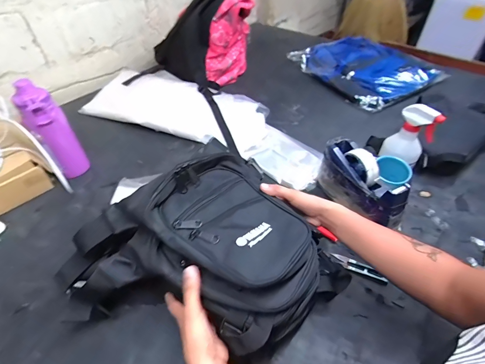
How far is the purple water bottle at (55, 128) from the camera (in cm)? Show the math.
Endpoints: (15, 81), (85, 172)
True span ≈ 26.2 cm
Apparent span = √((85 − 15)² + (172 − 81)²) = 115 px
Focal length ≈ 280 px
Distance from the camera = focal length × true span / apparent span = 280 × 26.2 / 115 = 63.8 cm
